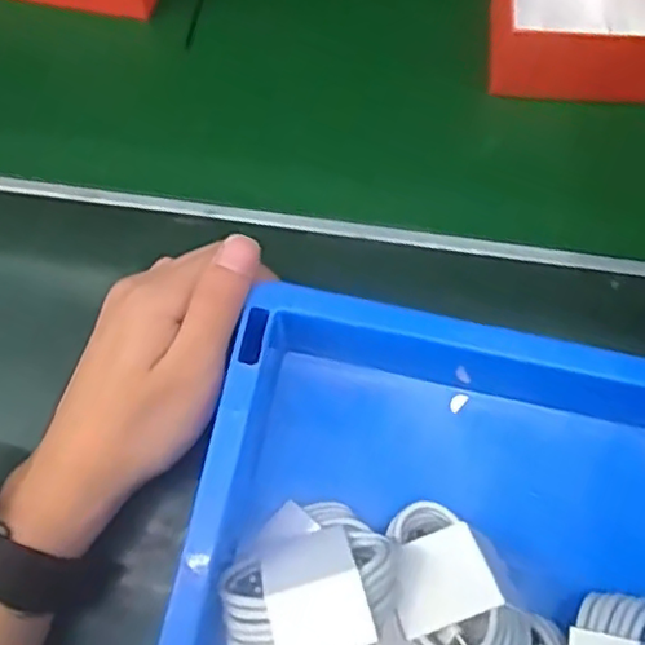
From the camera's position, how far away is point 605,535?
0.350 m

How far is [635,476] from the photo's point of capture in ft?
1.168

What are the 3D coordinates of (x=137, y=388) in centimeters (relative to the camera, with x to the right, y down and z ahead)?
(-7.3, 2.5, 30.8)

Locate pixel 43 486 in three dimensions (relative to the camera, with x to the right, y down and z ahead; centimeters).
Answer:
(-11.2, 6.5, 31.4)

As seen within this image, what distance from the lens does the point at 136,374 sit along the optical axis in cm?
30.8

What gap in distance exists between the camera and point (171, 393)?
31.1cm

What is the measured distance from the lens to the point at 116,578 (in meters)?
0.370

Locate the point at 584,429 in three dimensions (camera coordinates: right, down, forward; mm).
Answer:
(116, 47, 361)

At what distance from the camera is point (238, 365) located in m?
0.308

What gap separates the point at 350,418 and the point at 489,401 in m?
0.063

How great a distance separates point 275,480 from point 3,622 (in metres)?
0.119

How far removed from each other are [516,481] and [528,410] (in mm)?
31

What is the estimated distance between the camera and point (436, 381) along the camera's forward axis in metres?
0.363

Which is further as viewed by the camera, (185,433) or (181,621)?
(185,433)

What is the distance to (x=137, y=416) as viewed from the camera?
311 millimetres

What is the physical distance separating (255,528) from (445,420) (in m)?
0.096

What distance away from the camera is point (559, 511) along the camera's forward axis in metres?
0.354

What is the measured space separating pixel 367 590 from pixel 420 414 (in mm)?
93

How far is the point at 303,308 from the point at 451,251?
11.5 centimetres
